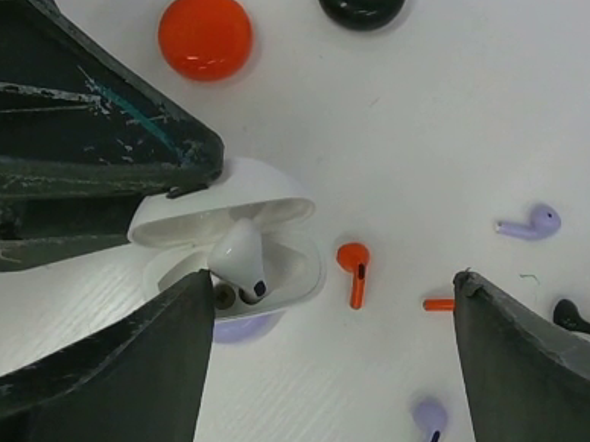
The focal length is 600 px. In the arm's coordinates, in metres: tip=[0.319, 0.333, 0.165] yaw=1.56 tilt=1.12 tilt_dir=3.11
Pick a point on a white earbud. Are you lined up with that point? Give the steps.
White earbud: pixel (234, 260)
Spot straight below the gripper: (332, 287)
Error right in the image ~ -0.024 m
Error up in the image ~ 0.006 m
Image right, in the arm's axes = (cos(yaw), sin(yaw)) = (cos(1.56), sin(1.56)) = (0.011, 1.000)
Image up, in the arm's axes = (-sin(yaw), cos(yaw)) = (-1.000, 0.011)
Move = error right * image right + error up * image up = -0.024 * (0.011, 1.000) + 0.006 * (-1.000, 0.011) = (-0.006, -0.024) m
New position = tip + move = (0.319, 0.333) + (-0.006, -0.024) = (0.313, 0.309) m
Distance to move = sqrt((-0.006)**2 + (-0.024)**2) = 0.025 m
Lined up (within 0.02 m)? 0.025 >= 0.02, so no
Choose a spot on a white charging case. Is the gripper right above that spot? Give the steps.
White charging case: pixel (183, 228)
Spot straight below the gripper: (332, 287)
Error right in the image ~ -0.037 m
Error up in the image ~ 0.014 m
Image right, in the arm's axes = (cos(yaw), sin(yaw)) = (cos(1.56), sin(1.56)) = (0.011, 1.000)
Image up, in the arm's axes = (-sin(yaw), cos(yaw)) = (-1.000, 0.011)
Move = error right * image right + error up * image up = -0.037 * (0.011, 1.000) + 0.014 * (-1.000, 0.011) = (-0.014, -0.037) m
New position = tip + move = (0.319, 0.333) + (-0.014, -0.037) = (0.305, 0.296) m
Distance to move = sqrt((-0.014)**2 + (-0.037)**2) = 0.040 m
Lined up (within 0.02 m)? 0.040 >= 0.02, so no
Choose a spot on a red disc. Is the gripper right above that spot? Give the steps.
Red disc: pixel (204, 28)
Spot straight below the gripper: (332, 287)
Error right in the image ~ -0.063 m
Error up in the image ~ 0.147 m
Image right, in the arm's axes = (cos(yaw), sin(yaw)) = (cos(1.56), sin(1.56)) = (0.011, 1.000)
Image up, in the arm's axes = (-sin(yaw), cos(yaw)) = (-1.000, 0.011)
Move = error right * image right + error up * image up = -0.063 * (0.011, 1.000) + 0.147 * (-1.000, 0.011) = (-0.148, -0.061) m
New position = tip + move = (0.319, 0.333) + (-0.148, -0.061) = (0.171, 0.272) m
Distance to move = sqrt((-0.148)**2 + (-0.061)**2) = 0.160 m
Lined up (within 0.02 m)? 0.160 >= 0.02, so no
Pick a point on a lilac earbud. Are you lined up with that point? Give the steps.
Lilac earbud: pixel (545, 221)
Spot straight below the gripper: (332, 287)
Error right in the image ~ 0.111 m
Error up in the image ~ 0.048 m
Image right, in the arm's axes = (cos(yaw), sin(yaw)) = (cos(1.56), sin(1.56)) = (0.011, 1.000)
Image up, in the arm's axes = (-sin(yaw), cos(yaw)) = (-1.000, 0.011)
Move = error right * image right + error up * image up = 0.111 * (0.011, 1.000) + 0.048 * (-1.000, 0.011) = (-0.047, 0.112) m
New position = tip + move = (0.319, 0.333) + (-0.047, 0.112) = (0.272, 0.445) m
Distance to move = sqrt((-0.047)**2 + 0.112**2) = 0.121 m
Lined up (within 0.02 m)? 0.121 >= 0.02, so no
